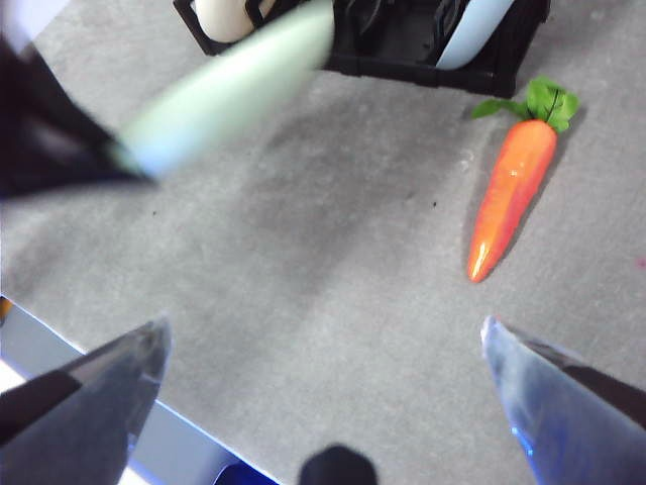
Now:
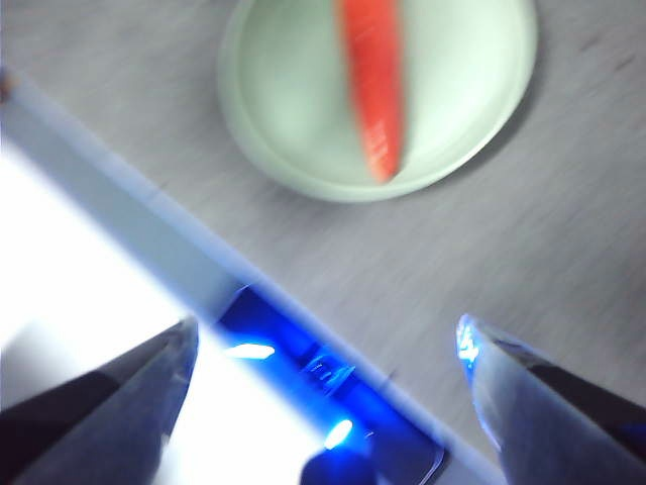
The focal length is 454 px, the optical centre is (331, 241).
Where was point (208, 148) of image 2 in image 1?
[148, 319]
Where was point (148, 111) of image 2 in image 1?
[103, 300]
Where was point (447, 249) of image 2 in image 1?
[333, 361]
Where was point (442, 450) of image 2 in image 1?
on the gripper
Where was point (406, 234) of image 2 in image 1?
[302, 356]
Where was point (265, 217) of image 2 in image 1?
[194, 365]
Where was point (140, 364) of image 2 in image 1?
on the gripper
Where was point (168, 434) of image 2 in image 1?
on the gripper
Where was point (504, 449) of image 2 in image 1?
on the gripper
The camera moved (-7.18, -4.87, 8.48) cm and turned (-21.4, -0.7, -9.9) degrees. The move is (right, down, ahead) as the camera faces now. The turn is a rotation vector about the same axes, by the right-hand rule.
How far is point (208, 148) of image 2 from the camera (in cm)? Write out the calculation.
In image 1: (148, 319)
Lens distortion: small
Without the rotation = (148, 319) rotated by (21.4, 0.7, 9.9) degrees = (155, 115)
Shift in x = 155 - 208 = -53 px
Pixels from centre = 155 - 331 = -176 px
Depth = (focal length * move right - pixels from centre * move ahead) / shift = (454 * (-7.18) - (-176) * 8.48) / (-53) = (-3259.72 - (-1492.48)) / (-53) = -1767.24 / (-53) = 33.3 cm
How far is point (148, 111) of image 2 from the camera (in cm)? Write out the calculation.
In image 1: (103, 300)
Lens distortion: small
Without the rotation = (103, 300) rotated by (21.4, 0.7, 9.9) degrees = (109, 87)
Shift in x = 109 - 148 = -39 px
Pixels from centre = 109 - 331 = -222 px
Depth = (focal length * move right - pixels from centre * move ahead) / shift = (454 * (-7.18) - (-222) * 8.48) / (-39) = (-3259.72 - (-1882.56)) / (-39) = -1377.16 / (-39) = 35.3 cm
